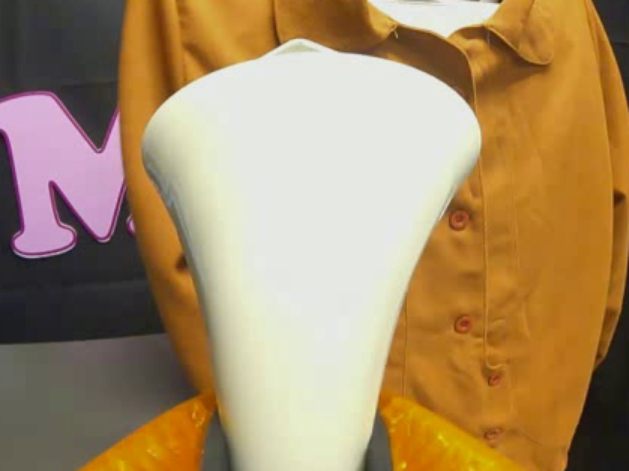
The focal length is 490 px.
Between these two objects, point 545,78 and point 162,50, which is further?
point 545,78

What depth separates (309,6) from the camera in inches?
11.55

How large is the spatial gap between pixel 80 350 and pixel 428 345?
0.330 meters

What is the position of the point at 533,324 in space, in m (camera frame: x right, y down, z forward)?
(0.191, 0.094, 0.396)

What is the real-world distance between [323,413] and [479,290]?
28.5 cm

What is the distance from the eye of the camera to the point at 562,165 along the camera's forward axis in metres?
0.365

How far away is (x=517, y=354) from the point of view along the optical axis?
39.9cm

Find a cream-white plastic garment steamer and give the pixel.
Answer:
[308, 251]

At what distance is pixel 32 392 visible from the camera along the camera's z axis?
14.79 inches

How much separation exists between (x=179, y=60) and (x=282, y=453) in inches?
10.52

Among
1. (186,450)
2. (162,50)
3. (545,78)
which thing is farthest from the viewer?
(545,78)

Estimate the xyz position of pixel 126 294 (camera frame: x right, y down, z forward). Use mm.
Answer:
(-364, 140, 909)

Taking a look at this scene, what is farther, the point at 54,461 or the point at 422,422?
the point at 54,461

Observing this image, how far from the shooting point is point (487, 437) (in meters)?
0.415

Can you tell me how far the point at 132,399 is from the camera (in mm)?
383

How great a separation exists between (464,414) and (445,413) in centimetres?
2.2

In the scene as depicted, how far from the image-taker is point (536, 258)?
1.241ft

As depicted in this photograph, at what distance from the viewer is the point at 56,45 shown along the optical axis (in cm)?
70.8
